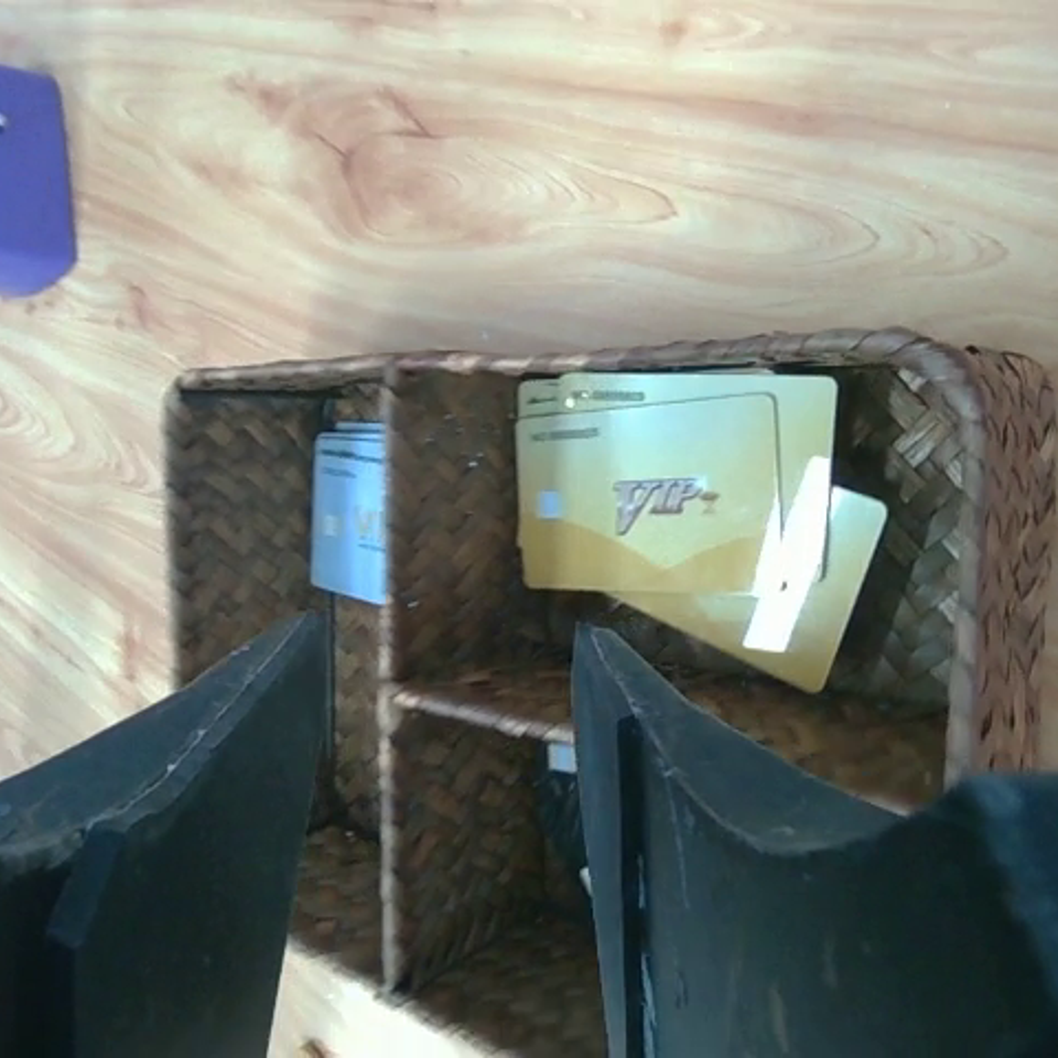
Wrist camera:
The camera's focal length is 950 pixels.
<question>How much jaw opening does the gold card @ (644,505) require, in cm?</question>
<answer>Approximately 5.3 cm.</answer>
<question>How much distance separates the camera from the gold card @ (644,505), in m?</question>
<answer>Roughly 0.276 m from the viewpoint.</answer>
